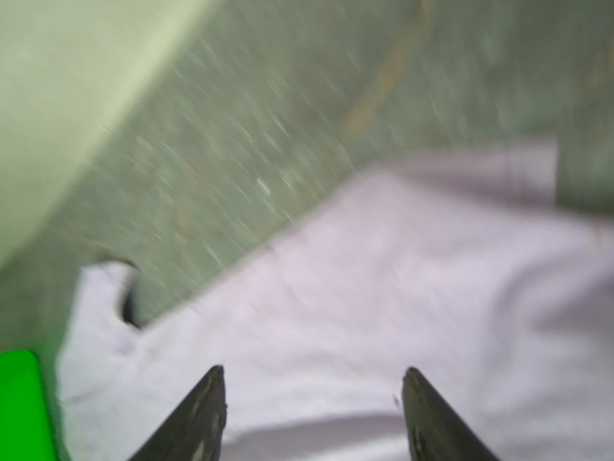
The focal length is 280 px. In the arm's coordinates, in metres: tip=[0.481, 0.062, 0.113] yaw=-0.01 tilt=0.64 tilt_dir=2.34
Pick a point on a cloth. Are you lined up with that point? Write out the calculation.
Cloth: at (557, 317)
Going straight down, the gripper lands at: (382, 296)
Error right in the picture ≈ 0.093 m
Error up in the picture ≈ 0.001 m
Picture right, in the arm's axes = (cos(yaw), sin(yaw)) = (cos(-0.01), sin(-0.01)) = (1.000, -0.010)
Picture up, in the arm's axes = (-sin(yaw), cos(yaw)) = (0.010, 1.000)
Move = error right * picture right + error up * picture up = 0.093 * (1.000, -0.010) + 0.001 * (0.010, 1.000) = (0.093, 0.000) m
New position = tip + move = (0.481, 0.062) + (0.093, 0.000) = (0.574, 0.062) m
Distance to move = sqrt(0.093^2 + 0.000^2) = 0.093 m
Lined up (within 0.02 m)? 0.093 >= 0.02, so no
